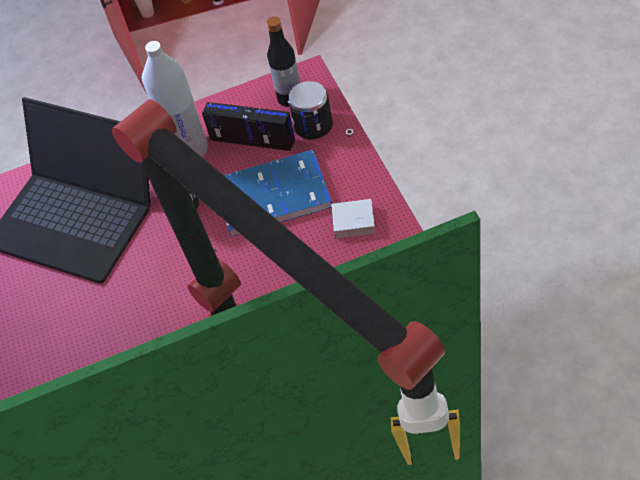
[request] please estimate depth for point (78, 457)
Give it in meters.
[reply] 1.78 metres
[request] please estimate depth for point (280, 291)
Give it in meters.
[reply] 1.66 metres
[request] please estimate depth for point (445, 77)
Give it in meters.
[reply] 3.57 metres
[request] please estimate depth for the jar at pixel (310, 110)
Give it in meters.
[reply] 2.19 metres
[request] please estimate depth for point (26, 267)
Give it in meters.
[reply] 2.16 metres
